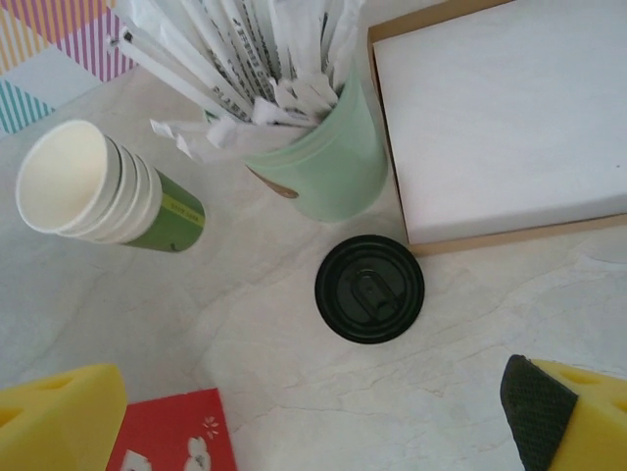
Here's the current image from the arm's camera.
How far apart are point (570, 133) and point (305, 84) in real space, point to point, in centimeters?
21.9 centimeters.
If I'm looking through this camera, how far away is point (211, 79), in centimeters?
23.6 centimeters.
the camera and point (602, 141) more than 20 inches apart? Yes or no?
No.
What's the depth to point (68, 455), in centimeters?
7.5 centimeters.
